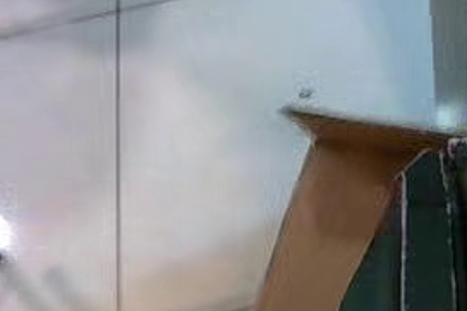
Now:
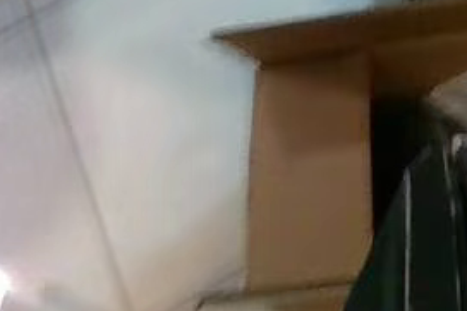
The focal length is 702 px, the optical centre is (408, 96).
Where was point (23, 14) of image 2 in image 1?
[110, 7]
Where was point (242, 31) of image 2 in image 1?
[311, 113]
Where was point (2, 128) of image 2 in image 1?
[59, 106]
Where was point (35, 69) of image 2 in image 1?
[105, 61]
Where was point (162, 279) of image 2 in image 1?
[158, 297]
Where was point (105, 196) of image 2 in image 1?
[131, 201]
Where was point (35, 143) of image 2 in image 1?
[83, 130]
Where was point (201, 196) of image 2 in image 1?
[219, 229]
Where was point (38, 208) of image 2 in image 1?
[67, 193]
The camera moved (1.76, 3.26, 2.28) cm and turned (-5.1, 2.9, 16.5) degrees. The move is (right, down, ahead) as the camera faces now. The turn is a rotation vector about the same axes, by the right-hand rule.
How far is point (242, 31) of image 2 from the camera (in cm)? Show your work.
Match in image 1: (311, 113)
Lens distortion: small
Corrected for the turn = (311, 113) rotated by (5.1, -2.9, -16.5) degrees = (275, 83)
Parallax in y = 83 - 31 = 52 px
Pixels from centre = 83 - 96 = -13 px
Depth = (focal length * move down - pixels from centre * move ahead) / parallax = (702 * 3.26 - (-13) * 2.28) / 52 = (2288.52 - (-29.64)) / 52 = 2318.16 / 52 = 44.6 cm
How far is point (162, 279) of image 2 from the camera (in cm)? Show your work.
Match in image 1: (158, 297)
Lens distortion: small
Corrected for the turn = (158, 297) rotated by (5.1, -2.9, -16.5) degrees = (183, 301)
Parallax in y = 301 - 279 = 22 px
Pixels from centre = 301 - 96 = 205 px
Depth = (focal length * move down - pixels from centre * move ahead) / parallax = (702 * 3.26 - 205 * 2.28) / 22 = (2288.52 - 467.4) / 22 = 1821.12 / 22 = 82.8 cm
